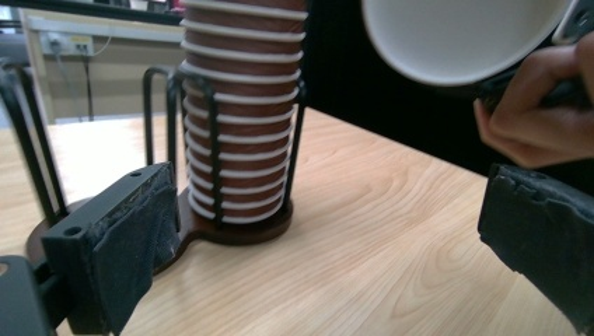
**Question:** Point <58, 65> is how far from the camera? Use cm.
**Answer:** About 121.5 cm.

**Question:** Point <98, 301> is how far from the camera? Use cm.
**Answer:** About 5.8 cm.

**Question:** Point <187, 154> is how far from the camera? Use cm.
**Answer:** About 25.2 cm.

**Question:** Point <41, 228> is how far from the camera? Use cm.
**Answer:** About 21.9 cm.

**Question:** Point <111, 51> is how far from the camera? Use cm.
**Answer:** About 131.4 cm.

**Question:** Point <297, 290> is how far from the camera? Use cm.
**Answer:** About 21.6 cm.

